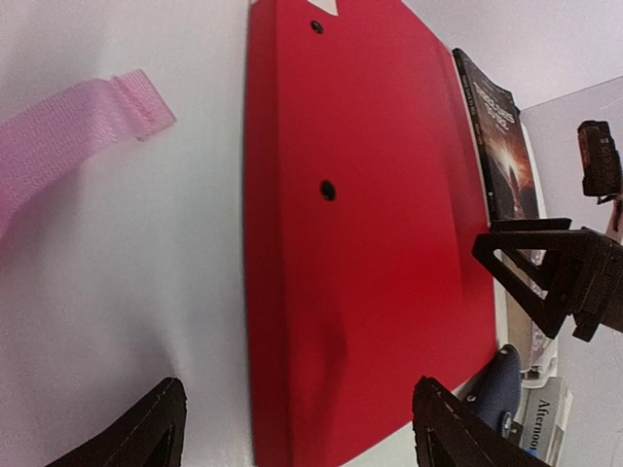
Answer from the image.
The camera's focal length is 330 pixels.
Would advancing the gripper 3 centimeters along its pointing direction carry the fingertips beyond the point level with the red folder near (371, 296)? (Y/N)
N

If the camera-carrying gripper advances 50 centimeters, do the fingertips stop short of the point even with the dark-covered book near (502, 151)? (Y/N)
N

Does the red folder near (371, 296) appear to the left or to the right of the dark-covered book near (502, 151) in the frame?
left

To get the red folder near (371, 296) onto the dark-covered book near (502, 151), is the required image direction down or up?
up

